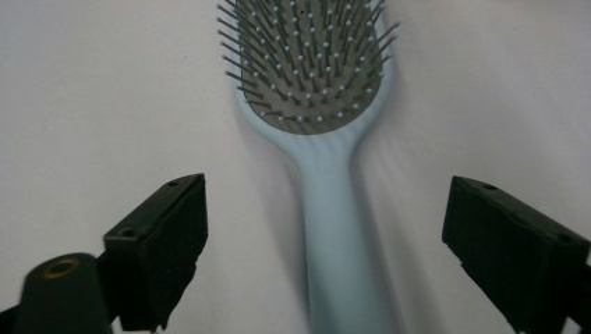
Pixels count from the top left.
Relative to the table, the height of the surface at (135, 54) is zero centimetres.
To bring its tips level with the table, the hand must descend three centimetres.
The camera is fourteen centimetres above the table.
